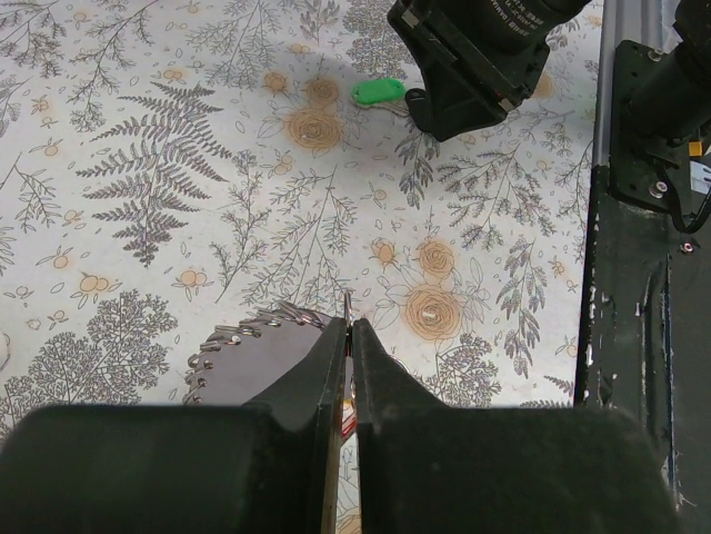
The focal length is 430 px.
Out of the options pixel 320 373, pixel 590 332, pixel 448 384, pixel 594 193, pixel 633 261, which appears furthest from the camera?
pixel 594 193

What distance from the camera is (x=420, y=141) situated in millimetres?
353

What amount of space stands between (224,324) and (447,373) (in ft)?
0.48

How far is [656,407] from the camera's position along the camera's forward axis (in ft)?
0.96

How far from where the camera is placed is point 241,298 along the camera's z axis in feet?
0.92

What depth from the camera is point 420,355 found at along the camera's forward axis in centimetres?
28.3

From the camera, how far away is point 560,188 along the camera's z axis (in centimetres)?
35.7

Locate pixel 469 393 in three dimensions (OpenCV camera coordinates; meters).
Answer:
(0.072, 0.078, 0.278)

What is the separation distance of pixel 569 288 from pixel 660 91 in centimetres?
19.2

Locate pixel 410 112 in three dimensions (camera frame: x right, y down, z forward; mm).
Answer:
(44, -134, 362)

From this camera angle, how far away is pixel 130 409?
0.03 m

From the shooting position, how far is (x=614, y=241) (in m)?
0.34

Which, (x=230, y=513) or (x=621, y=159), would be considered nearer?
(x=230, y=513)

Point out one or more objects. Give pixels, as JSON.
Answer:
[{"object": "keyring", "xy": [347, 304]}]

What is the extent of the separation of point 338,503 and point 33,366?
190mm

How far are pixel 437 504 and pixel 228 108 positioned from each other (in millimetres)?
355

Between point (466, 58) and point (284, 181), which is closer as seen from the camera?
point (466, 58)

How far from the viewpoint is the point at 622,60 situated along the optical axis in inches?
16.56
